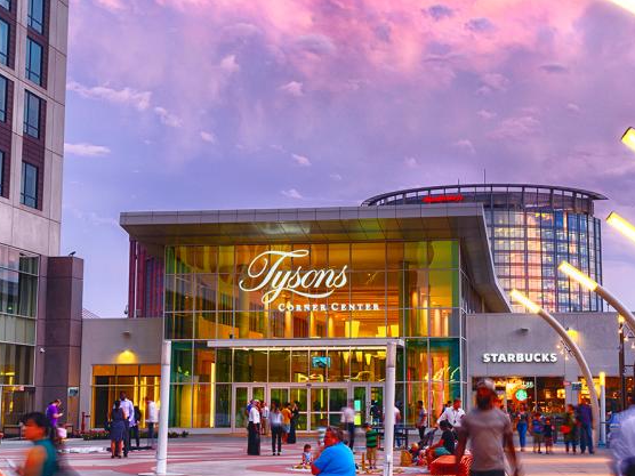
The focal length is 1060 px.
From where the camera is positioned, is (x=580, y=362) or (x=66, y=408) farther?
(x=66, y=408)

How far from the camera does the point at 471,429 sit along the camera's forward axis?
35.5 ft

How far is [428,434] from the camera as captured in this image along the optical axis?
115ft

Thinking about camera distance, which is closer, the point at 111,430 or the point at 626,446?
the point at 626,446

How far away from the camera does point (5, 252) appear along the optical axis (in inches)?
1987

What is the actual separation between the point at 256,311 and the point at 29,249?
38.3 ft

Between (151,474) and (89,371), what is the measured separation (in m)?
33.4

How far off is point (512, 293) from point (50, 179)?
82.8 ft

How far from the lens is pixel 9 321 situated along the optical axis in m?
51.1

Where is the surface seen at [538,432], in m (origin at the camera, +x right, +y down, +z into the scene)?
(7.57, 6.65, 36.00)

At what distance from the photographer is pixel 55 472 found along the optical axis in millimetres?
8726

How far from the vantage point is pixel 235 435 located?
174 ft

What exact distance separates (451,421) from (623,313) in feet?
24.9

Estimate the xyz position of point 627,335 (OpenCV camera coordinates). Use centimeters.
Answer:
(1622, 508, 5491)

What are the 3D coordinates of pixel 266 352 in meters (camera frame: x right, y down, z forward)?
(-2.59, 5.86, 54.45)

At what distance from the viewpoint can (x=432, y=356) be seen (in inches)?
2084

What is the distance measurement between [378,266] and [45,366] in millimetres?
17664

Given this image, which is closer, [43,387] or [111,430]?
[111,430]

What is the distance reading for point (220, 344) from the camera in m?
54.4

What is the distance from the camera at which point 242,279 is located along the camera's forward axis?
182 ft

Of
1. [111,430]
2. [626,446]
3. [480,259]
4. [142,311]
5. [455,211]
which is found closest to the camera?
[626,446]

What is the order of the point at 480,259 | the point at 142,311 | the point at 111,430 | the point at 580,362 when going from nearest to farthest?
1. the point at 111,430
2. the point at 580,362
3. the point at 480,259
4. the point at 142,311

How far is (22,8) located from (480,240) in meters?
25.7
